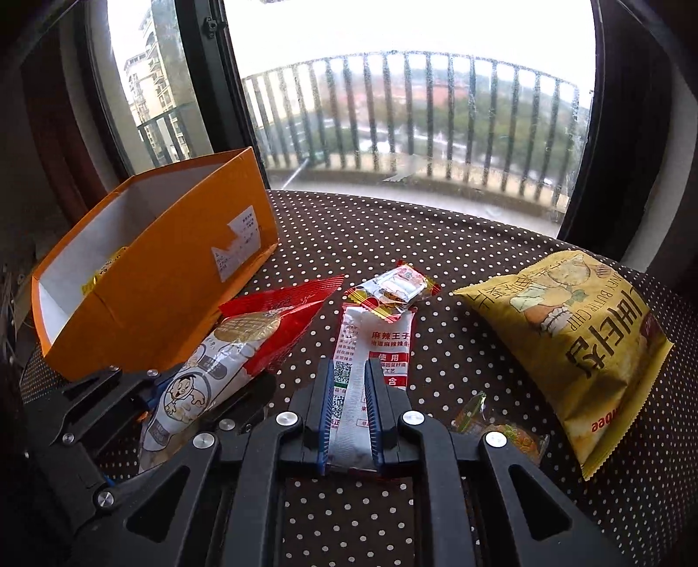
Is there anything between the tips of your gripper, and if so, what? A white and red snack packet.
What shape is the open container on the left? It is a rectangular box with an open side.
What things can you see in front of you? I can see an open orange box, several snack packets including a big yellow bag, a dotted tablecloth, and a window with a railing outside.
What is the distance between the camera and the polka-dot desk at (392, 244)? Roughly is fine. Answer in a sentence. From the viewpoint of this photo, the polka-dot desk at (392, 244) is 277 mm away.
